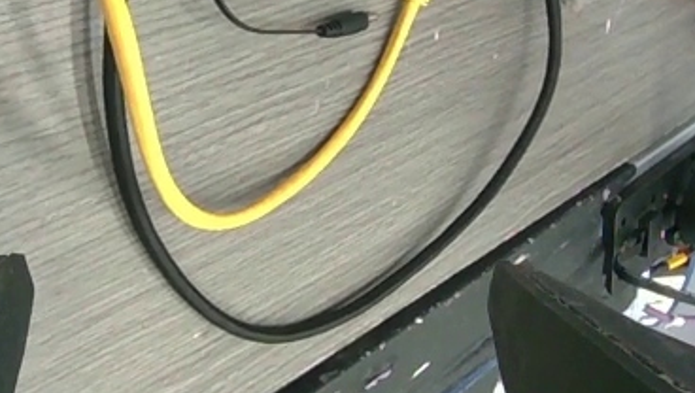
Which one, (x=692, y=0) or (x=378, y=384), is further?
(x=692, y=0)

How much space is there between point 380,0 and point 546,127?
163 millimetres

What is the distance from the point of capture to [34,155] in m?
0.242

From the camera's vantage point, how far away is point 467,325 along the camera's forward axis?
1.483 feet

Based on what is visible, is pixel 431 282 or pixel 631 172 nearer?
pixel 431 282

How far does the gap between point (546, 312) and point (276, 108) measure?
20.4cm

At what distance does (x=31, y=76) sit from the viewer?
0.772 feet

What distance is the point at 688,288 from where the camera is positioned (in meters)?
0.650

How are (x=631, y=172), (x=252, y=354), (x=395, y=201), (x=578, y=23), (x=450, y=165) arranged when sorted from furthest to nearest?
(x=631, y=172) > (x=578, y=23) > (x=450, y=165) > (x=395, y=201) > (x=252, y=354)

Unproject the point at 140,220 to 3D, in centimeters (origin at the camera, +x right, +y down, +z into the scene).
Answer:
(-7.0, 0.8, 27.1)

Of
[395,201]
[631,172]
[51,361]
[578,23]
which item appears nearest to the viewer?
[51,361]

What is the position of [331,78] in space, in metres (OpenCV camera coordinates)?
(-0.007, -0.048, 0.328)

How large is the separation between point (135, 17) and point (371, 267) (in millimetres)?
172

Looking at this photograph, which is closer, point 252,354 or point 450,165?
point 252,354

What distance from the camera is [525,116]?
0.444 m

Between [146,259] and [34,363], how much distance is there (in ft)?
0.167

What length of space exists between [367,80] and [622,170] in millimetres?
263

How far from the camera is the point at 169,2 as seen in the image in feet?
0.866

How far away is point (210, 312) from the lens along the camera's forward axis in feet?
1.005

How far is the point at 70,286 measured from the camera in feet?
0.868

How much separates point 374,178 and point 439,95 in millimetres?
53

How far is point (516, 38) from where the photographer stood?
1.369 ft

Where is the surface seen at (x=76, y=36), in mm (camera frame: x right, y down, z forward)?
(-84, -49, 243)
